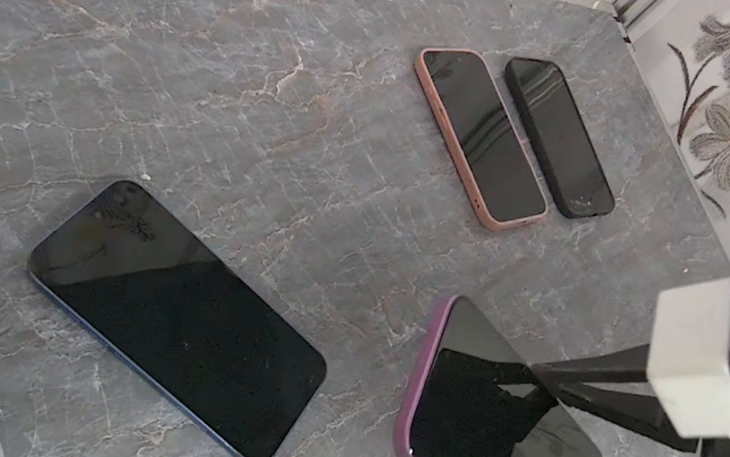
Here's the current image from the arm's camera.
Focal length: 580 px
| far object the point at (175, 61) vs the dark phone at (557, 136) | The dark phone at (557, 136). |
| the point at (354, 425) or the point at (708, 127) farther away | The point at (708, 127). |
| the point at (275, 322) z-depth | 31.5 centimetres. |
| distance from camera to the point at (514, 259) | 44.9 centimetres. |
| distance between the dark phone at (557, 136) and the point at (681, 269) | 18.1 centimetres. |
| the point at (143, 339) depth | 27.7 centimetres. |
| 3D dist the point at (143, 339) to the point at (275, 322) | 7.0 centimetres. |
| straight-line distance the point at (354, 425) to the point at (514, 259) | 19.6 centimetres. |
